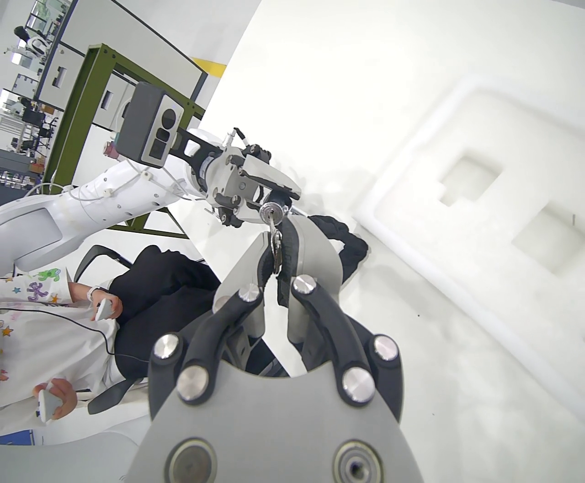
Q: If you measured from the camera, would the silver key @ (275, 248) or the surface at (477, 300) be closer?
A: The silver key @ (275, 248).
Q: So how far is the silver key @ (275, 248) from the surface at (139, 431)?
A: 15.3 inches.
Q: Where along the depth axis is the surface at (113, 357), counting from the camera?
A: 26.6 inches.
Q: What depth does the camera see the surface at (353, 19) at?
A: 12.9 inches.
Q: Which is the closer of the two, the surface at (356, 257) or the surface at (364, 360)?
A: The surface at (364, 360).
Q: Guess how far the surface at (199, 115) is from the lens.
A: 37.7 inches.
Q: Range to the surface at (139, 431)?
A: 11.5 inches.
